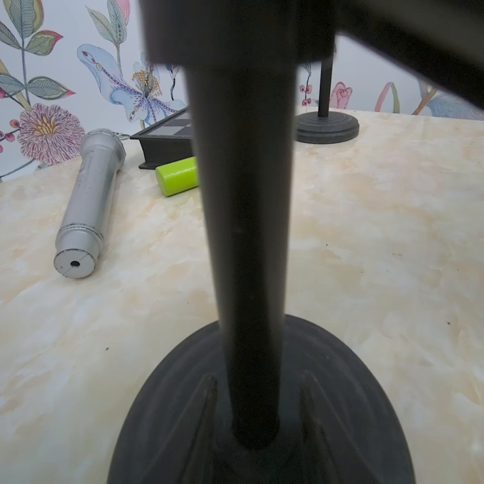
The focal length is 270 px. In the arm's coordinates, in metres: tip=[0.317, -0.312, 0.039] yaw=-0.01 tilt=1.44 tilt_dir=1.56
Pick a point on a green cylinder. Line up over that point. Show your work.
Green cylinder: pixel (176, 176)
Spot straight below the gripper: (264, 440)
Gap right in the picture ≈ -0.088 m
Gap up in the picture ≈ 0.222 m
Picture right, in the arm's axes = (cos(yaw), sin(yaw)) = (cos(-0.01), sin(-0.01)) = (1.000, -0.010)
Picture up, in the arm's axes = (-sin(yaw), cos(yaw)) = (0.010, 1.000)
Move = gap right × picture right + gap up × picture up = -0.088 × (1.000, -0.010) + 0.222 × (0.010, 1.000) = (-0.086, 0.223) m
Target = tip + move = (0.317, -0.312) + (-0.086, 0.223) = (0.231, -0.089) m
Length of the move = √((-0.086)² + 0.223²) = 0.239 m
Already lined up (within 0.02 m)? 0.239 ≥ 0.02, so no
